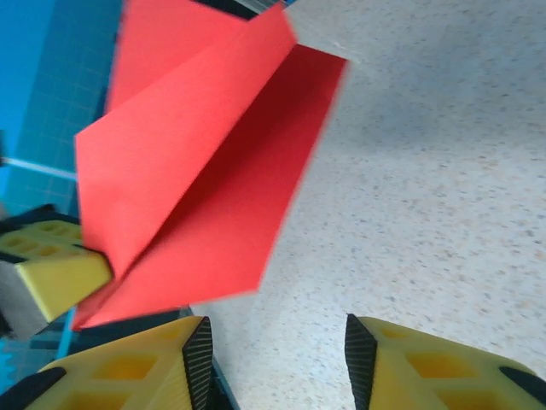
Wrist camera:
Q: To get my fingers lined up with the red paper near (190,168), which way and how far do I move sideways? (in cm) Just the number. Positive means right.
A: -3.3
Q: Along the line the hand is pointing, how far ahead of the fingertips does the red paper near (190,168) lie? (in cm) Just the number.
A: 5.0
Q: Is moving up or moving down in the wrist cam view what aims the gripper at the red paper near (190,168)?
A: up
